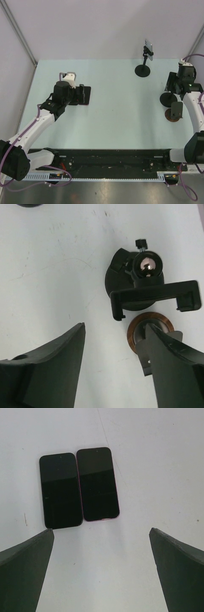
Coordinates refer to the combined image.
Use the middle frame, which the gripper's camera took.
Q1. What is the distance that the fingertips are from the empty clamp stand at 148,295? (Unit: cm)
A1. 4.6

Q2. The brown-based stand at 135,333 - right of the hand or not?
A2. Yep

